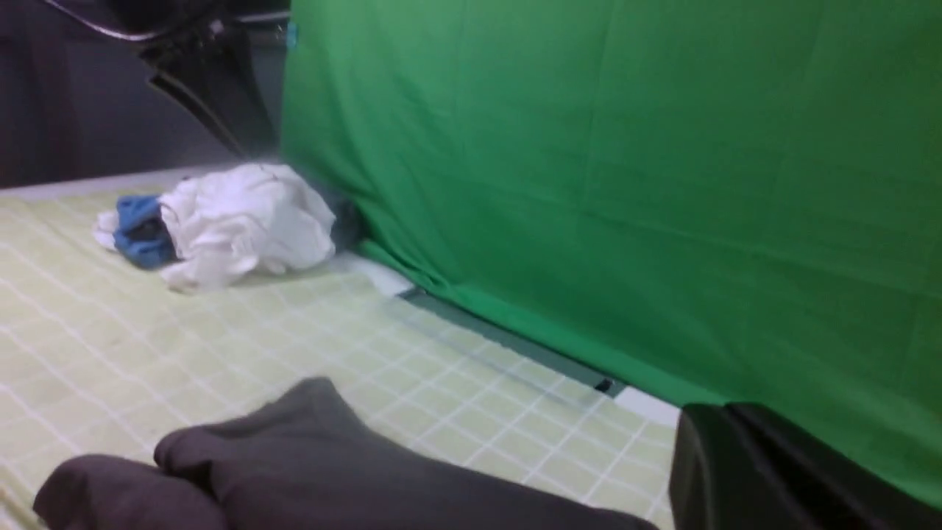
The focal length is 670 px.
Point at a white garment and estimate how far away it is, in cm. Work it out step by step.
Location: (242, 224)
Edges: (172, 239), (326, 205)
Size in pixels = √((326 − 172)² + (239 − 205)²) = 158 px
Real size ≈ 19.1 cm
Distance from the camera = focal length × real size ÷ size in pixels = 670 × 19.1 ÷ 158 = 81.0 cm
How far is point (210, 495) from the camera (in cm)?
43.0
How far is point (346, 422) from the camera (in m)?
0.56
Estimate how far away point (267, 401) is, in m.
0.60
